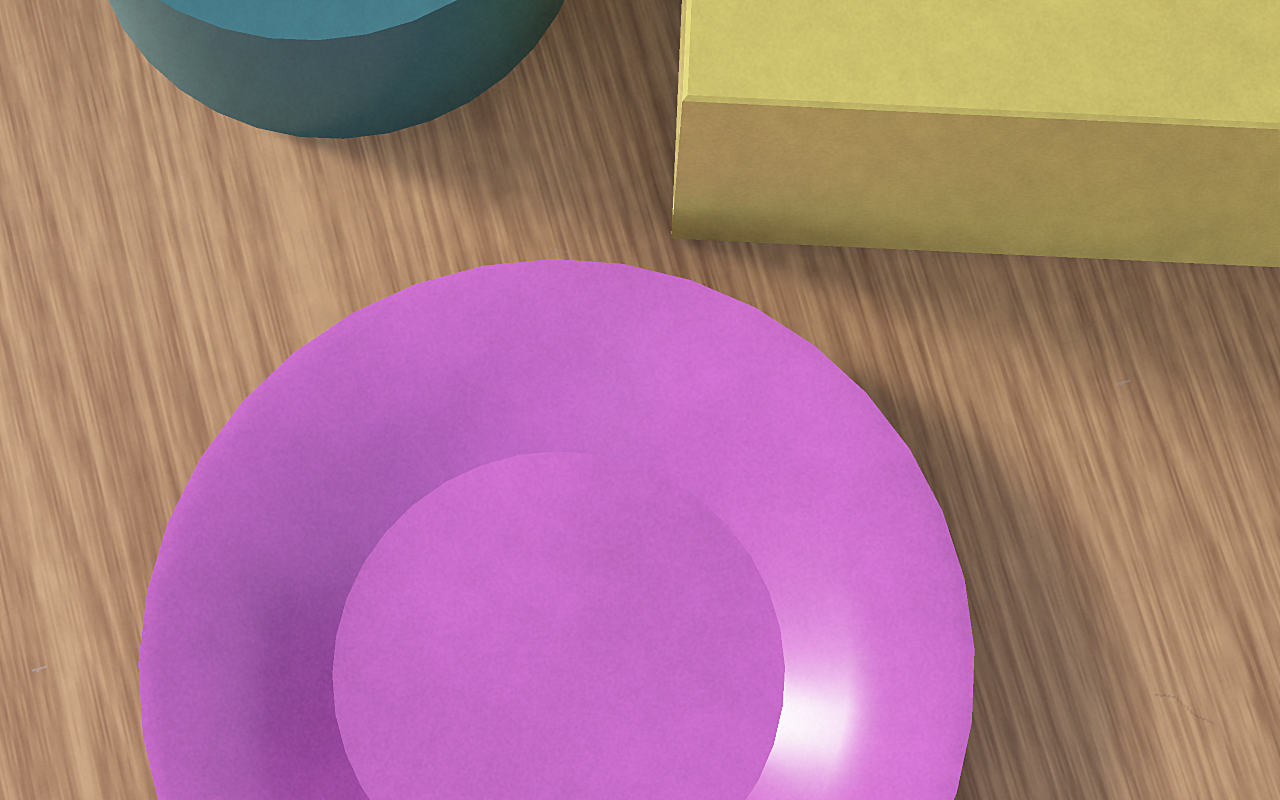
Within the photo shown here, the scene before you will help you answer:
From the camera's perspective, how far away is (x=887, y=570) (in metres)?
0.472

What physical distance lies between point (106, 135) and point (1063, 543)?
19.7cm

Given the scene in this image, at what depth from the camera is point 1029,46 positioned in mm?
438

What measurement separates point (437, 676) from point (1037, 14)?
157 mm

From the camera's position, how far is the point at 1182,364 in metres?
0.499

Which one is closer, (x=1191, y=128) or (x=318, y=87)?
(x=1191, y=128)

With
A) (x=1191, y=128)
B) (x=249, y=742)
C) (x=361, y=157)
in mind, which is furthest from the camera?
(x=361, y=157)

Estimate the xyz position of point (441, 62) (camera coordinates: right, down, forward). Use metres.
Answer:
(-0.036, -0.062, 0.486)

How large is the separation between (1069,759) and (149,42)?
21.5 cm

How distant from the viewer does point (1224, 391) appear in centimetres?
49.7

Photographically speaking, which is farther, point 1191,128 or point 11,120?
point 11,120

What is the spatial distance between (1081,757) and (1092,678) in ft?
0.048

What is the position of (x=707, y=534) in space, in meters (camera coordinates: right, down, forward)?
(0.012, 0.025, 0.485)

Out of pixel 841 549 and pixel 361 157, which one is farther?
pixel 361 157

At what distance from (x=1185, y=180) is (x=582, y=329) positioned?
0.110 metres

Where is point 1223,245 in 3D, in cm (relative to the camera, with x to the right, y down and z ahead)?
(10.8, -2.9, 49.2)

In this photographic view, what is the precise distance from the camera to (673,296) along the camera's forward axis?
48.1 centimetres

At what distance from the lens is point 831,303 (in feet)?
1.643

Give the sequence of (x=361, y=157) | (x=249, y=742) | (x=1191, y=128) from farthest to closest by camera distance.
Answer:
(x=361, y=157) > (x=249, y=742) > (x=1191, y=128)

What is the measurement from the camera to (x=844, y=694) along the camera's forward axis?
1.547 feet

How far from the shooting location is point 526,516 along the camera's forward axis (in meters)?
0.485

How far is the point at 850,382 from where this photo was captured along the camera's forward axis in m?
0.477

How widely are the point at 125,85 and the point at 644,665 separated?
151 millimetres
